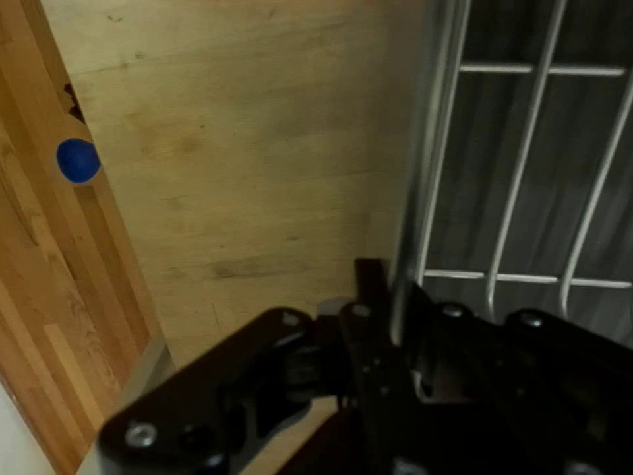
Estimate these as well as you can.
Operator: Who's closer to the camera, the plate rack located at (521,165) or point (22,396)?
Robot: plate rack located at (521,165)
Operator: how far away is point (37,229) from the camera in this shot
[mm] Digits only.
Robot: 1298
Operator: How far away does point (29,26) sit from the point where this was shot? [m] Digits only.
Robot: 1.068
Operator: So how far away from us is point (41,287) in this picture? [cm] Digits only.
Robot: 138.0
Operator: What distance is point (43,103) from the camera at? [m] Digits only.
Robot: 1.143
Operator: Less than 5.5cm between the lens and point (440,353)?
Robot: no
